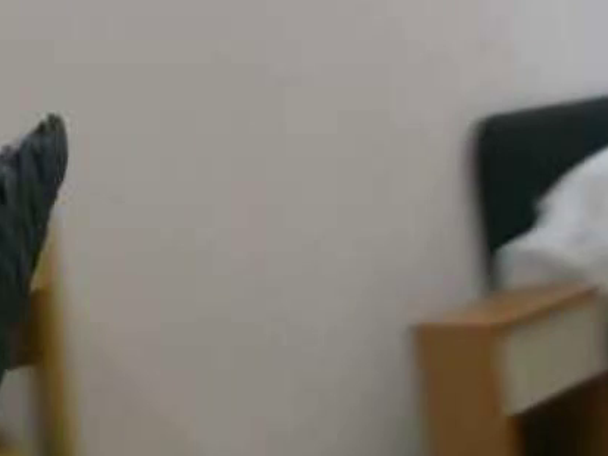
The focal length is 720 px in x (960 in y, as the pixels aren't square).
Verify: the spot at (599, 322) has smaller depth from the camera than the spot at (365, 387). (yes/no)
yes
Give me the range from the camera to the spot at (289, 141). Use meters. Number only.
1.94
dist the spot at (365, 387) to the spot at (312, 63) in meters? Number only.
0.69
what is distance of the spot at (445, 297) to the camera
Use meters. Number only.
2.17
